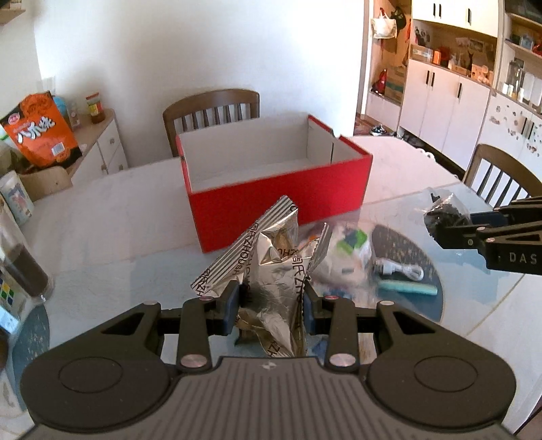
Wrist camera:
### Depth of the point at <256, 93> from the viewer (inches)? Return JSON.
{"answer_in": 41.1}

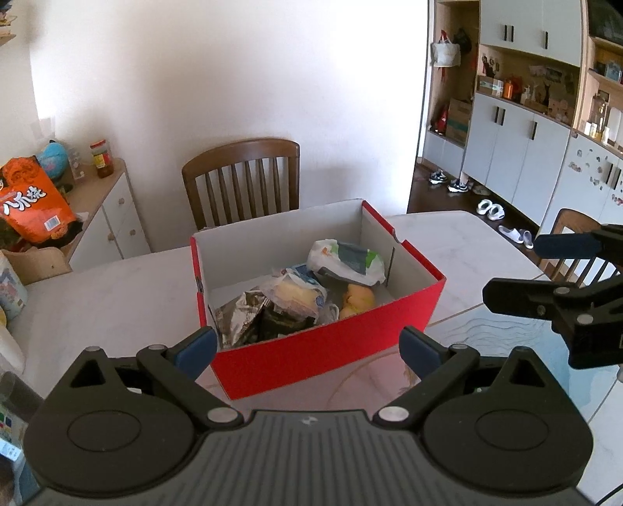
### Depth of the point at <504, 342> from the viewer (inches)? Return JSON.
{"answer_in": 14.1}

